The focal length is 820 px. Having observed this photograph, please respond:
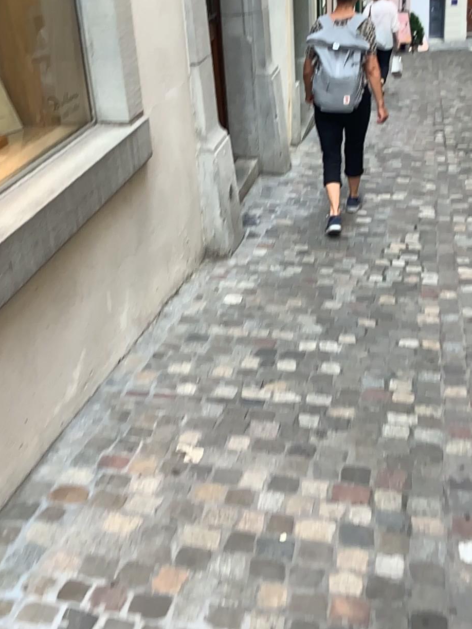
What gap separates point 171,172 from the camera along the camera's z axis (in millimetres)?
3995

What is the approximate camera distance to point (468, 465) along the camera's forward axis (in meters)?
2.58

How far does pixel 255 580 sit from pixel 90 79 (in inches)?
83.9

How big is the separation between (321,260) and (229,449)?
1851mm

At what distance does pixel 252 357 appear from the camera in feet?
10.8

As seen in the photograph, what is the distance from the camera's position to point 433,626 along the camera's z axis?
2.00 m

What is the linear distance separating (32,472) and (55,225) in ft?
2.54

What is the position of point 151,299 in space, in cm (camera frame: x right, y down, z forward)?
(-39, -7, 378)

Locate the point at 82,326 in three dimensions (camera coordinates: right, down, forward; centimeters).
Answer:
(-56, 4, 302)

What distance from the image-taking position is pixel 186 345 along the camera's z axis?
3.41 m

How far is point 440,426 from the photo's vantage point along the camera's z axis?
2.80 m

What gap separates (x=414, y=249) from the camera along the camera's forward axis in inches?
175

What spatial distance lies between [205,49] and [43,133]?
1.77m

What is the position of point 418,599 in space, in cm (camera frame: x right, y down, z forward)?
(45, 70, 207)

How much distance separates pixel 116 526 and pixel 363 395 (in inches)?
43.0

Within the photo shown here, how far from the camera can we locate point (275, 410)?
2910mm

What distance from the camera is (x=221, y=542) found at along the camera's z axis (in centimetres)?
226
